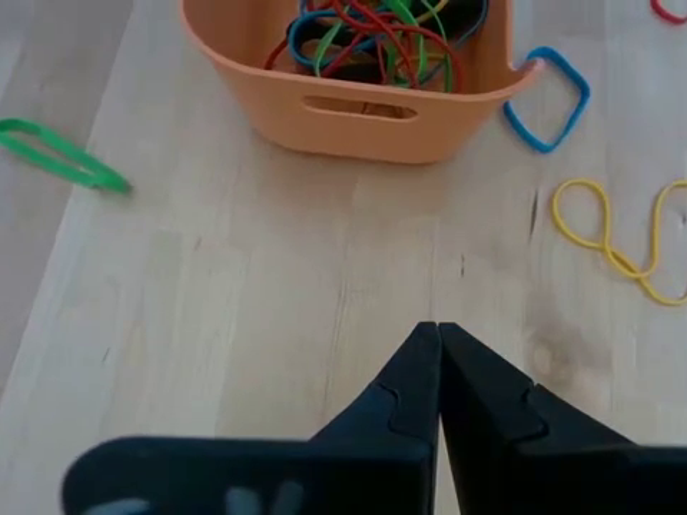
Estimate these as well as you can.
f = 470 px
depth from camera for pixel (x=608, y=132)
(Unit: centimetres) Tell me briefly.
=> Close to 25.9 cm.
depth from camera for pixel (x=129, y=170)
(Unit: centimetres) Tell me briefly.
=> Close to 24.5 cm.
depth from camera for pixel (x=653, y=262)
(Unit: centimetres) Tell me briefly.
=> Close to 23.6 cm.
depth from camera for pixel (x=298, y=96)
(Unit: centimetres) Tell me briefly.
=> Close to 18.5 cm.
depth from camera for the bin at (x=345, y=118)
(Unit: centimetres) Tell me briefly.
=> Close to 19.7 cm.
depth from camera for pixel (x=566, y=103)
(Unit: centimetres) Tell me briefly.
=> Close to 26.3 cm.
